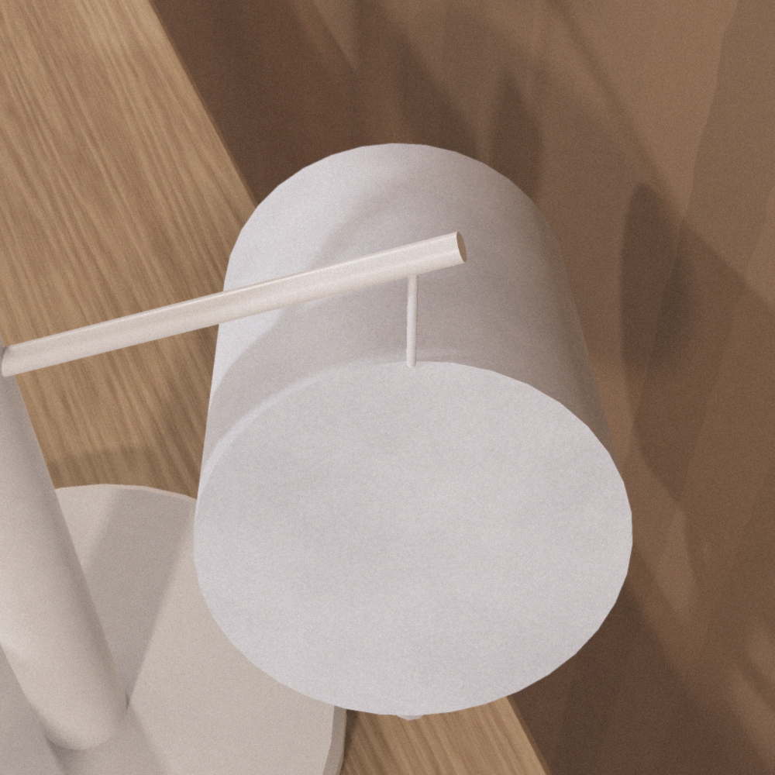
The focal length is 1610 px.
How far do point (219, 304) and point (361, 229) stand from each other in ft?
0.245

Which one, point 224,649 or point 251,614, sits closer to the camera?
point 251,614

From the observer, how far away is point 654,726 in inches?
22.42

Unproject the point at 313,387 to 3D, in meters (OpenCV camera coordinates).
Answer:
(-0.014, 0.000, 0.300)

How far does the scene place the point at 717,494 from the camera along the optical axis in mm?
446

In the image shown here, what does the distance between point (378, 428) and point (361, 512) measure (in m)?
0.020

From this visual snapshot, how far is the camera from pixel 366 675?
13.23 inches

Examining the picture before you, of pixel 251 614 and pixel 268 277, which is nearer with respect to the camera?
pixel 251 614

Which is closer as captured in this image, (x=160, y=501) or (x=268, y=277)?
(x=268, y=277)

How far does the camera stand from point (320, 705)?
1.415 feet

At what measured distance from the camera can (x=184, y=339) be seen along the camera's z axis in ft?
1.687

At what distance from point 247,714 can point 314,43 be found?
0.342 m

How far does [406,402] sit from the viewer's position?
30.2cm

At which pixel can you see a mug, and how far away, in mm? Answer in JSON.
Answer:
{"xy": [397, 470], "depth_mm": 310}

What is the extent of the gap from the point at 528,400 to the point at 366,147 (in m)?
0.107

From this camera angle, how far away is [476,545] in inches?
12.58

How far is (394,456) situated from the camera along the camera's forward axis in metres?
0.308

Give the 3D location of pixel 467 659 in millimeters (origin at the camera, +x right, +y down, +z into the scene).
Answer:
(17, 56, 335)
